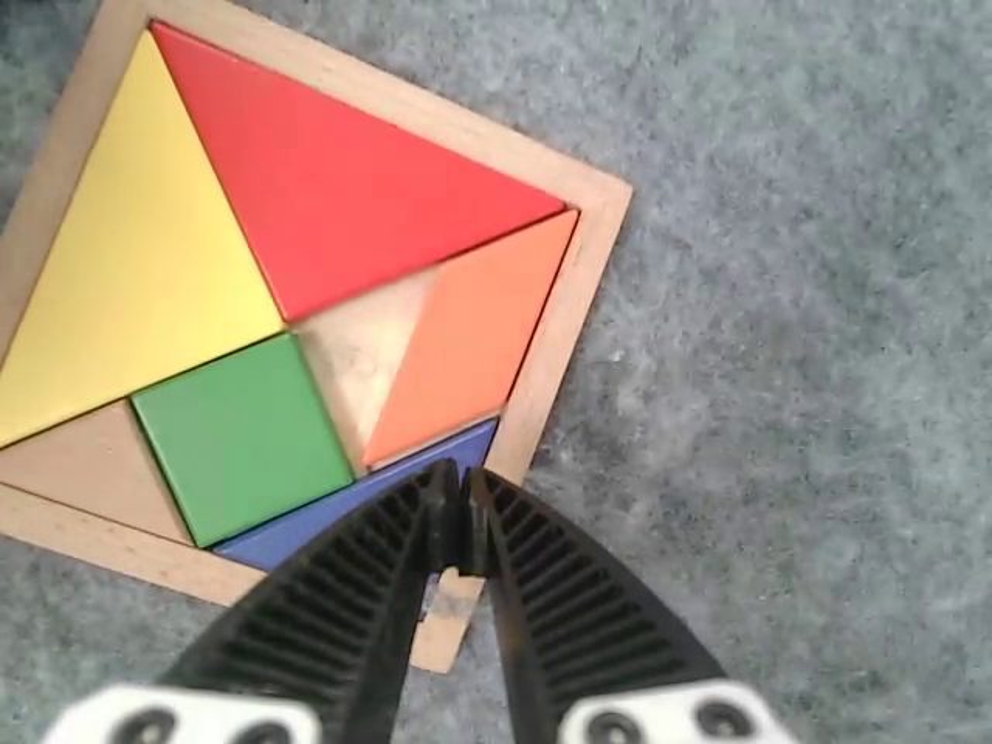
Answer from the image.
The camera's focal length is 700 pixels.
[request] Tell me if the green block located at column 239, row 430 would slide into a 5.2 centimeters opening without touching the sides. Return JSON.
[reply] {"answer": true}
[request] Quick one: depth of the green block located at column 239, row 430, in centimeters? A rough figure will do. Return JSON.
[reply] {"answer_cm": 15}
